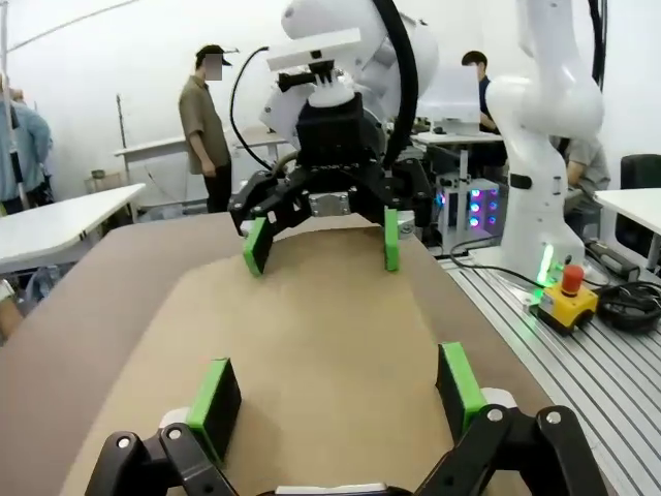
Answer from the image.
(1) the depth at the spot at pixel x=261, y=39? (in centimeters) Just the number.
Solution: 339.4
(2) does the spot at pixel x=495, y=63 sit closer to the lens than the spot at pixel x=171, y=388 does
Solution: No.
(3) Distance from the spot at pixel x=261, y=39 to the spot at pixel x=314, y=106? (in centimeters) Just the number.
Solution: 379.3
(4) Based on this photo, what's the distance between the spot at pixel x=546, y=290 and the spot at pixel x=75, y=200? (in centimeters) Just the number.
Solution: 141.2
